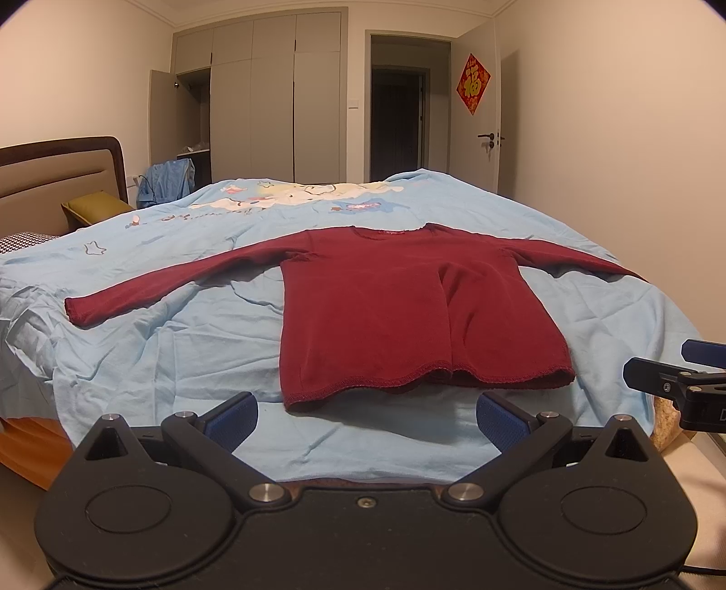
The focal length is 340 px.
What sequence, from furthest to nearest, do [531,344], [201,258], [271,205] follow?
[271,205], [201,258], [531,344]

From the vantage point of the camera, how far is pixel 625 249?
151.6 cm

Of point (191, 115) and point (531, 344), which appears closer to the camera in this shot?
point (531, 344)

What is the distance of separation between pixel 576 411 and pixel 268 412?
0.280 metres

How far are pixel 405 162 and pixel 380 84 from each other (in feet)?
3.953

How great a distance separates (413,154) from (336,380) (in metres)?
4.807

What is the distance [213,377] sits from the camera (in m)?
0.280

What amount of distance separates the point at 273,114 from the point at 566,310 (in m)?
3.279

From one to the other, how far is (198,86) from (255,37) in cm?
94.9

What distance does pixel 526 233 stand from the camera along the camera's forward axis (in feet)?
2.500

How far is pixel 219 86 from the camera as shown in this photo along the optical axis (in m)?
2.589

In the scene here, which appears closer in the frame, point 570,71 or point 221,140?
point 570,71

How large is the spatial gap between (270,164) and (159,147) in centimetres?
119.2

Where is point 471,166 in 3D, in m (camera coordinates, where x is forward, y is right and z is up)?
(2.673, 0.857, 1.280)

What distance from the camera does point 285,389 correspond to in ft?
0.889

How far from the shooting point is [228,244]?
0.657 meters

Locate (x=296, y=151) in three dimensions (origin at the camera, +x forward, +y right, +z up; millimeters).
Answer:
(2967, -727, 1573)

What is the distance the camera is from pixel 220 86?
8.516 ft

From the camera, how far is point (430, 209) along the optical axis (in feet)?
3.339

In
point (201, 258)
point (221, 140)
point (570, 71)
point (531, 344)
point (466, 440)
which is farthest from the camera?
point (221, 140)

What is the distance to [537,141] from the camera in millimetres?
2206

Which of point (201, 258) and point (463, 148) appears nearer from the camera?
point (201, 258)

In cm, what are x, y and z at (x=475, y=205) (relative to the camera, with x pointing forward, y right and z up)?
(107.7, 35.0, 36.8)
